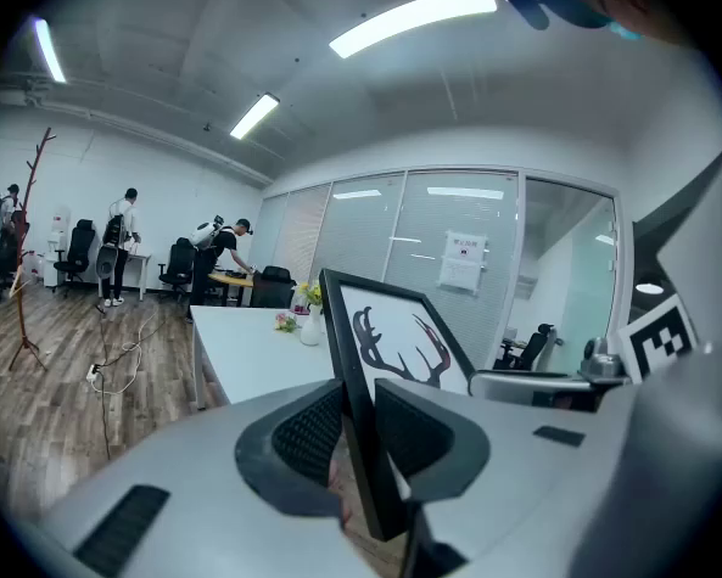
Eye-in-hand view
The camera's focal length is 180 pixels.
Query: Find the depth of the spot at pixel (x=392, y=433).
Result: around 0.09 metres
Query: In terms of depth, which comes first from the camera: the spot at pixel (x=285, y=124) or the spot at pixel (x=280, y=289)?
Result: the spot at pixel (x=280, y=289)
Query: Let me know whether the spot at pixel (x=367, y=252) is farther from the camera than 0.8 metres.
Result: yes
Query: Estimate depth: the spot at pixel (x=346, y=254).
Result: around 2.03 metres
Query: how far is it the spot at pixel (x=261, y=304) to the spot at pixel (x=280, y=289)
Result: around 0.28 metres
Query: What's the camera depth reading for the spot at pixel (x=236, y=319)?
Result: around 0.91 metres
